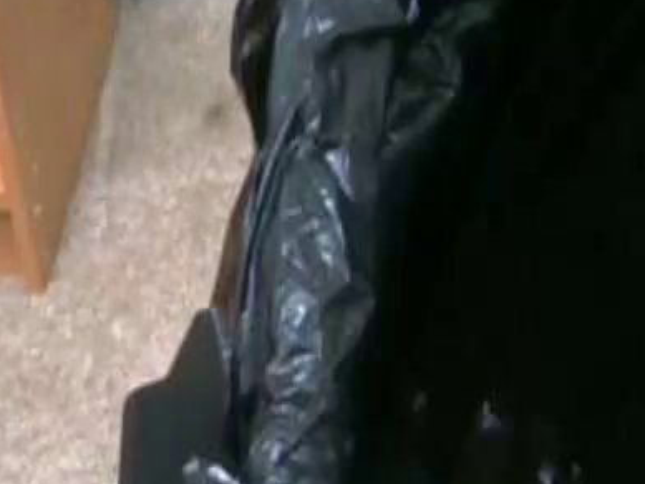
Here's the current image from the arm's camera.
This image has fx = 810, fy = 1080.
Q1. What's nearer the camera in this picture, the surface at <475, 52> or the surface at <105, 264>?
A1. surface at <475, 52>

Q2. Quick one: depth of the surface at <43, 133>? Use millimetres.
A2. 591

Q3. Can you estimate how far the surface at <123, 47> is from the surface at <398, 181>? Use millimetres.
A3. 698

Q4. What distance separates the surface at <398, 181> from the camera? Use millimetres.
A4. 137

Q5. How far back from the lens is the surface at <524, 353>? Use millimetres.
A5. 218

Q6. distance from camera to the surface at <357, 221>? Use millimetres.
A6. 121

